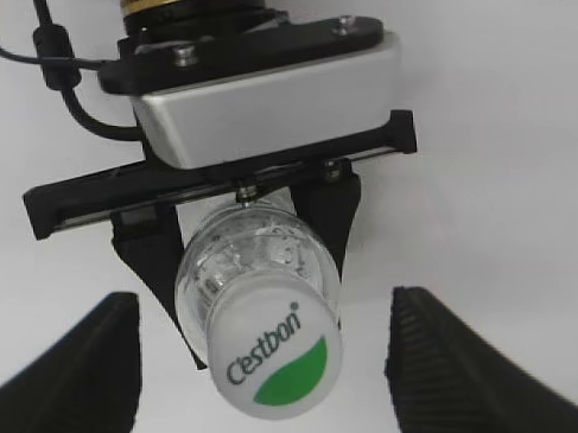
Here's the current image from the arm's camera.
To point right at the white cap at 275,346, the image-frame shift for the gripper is down.
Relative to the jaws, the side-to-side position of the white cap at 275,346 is 0.2 centimetres to the right.
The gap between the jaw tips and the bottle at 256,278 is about 2.2 centimetres.
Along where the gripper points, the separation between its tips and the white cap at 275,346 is 1.0 centimetres.
